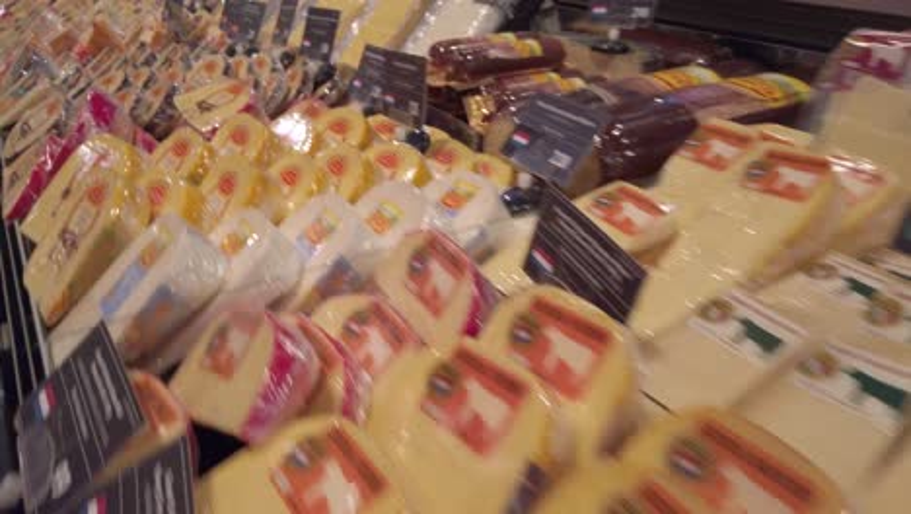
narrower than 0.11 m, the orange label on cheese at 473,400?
yes
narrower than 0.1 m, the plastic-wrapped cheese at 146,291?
yes
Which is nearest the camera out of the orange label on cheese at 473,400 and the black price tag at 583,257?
The orange label on cheese, I think.
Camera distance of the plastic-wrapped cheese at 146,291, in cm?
Roughly 93.6 cm.
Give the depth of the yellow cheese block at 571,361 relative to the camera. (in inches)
It's roughly 28.2 in from the lens.
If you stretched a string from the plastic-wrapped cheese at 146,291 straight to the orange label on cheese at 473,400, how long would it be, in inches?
The distance is about 14.5 in.
